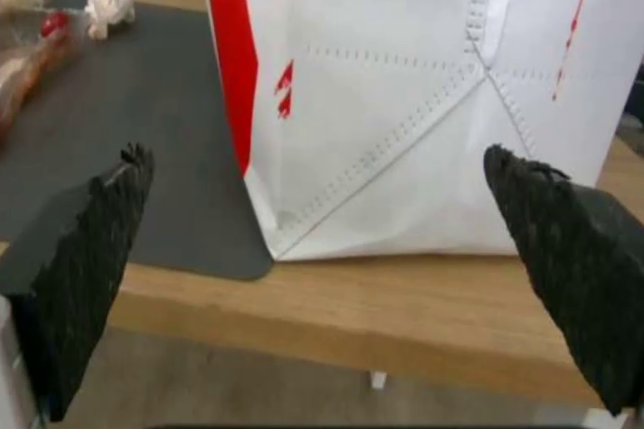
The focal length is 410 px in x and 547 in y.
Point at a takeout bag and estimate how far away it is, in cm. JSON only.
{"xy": [430, 52], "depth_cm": 20.3}
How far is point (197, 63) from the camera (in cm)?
43.4
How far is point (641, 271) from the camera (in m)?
0.077
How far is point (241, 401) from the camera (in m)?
1.020
